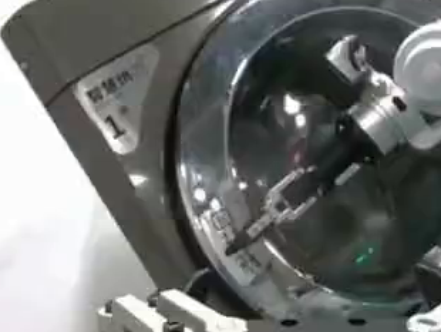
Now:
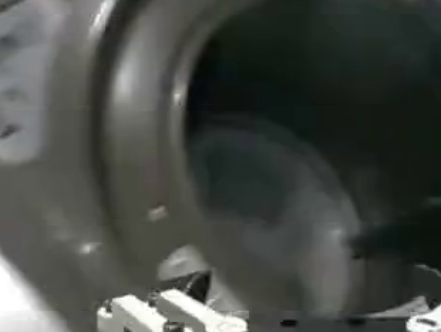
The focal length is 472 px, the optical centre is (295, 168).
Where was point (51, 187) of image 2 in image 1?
[141, 171]
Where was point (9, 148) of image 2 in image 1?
[119, 144]
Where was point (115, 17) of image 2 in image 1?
[191, 60]
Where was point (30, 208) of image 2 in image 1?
[128, 182]
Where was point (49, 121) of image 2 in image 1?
[143, 129]
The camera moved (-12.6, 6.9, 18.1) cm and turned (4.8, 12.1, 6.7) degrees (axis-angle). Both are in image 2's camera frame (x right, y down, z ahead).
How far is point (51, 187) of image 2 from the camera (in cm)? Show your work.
In image 1: (141, 171)
Lens distortion: small
Without the rotation = (141, 171) rotated by (-4.8, -12.1, -6.7) degrees = (24, 239)
Parallax in y = 239 - 187 = 52 px
Pixels from centre = 239 - 168 = 71 px
Depth = (focal length * move down - pixels from centre * move ahead) / parallax = (472 * 6.9 - 71 * 18.1) / 52 = (3256.8 - 1285.1) / 52 = 1971.7 / 52 = 37.9 cm
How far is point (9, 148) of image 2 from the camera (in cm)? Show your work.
In image 1: (119, 144)
Lens distortion: small
Without the rotation = (119, 144) rotated by (-4.8, -12.1, -6.7) degrees = (-6, 212)
Parallax in y = 212 - 148 = 64 px
Pixels from centre = 212 - 168 = 44 px
Depth = (focal length * move down - pixels from centre * move ahead) / parallax = (472 * 6.9 - 44 * 18.1) / 64 = (3256.8 - 796.4) / 64 = 2460.4 / 64 = 38.4 cm
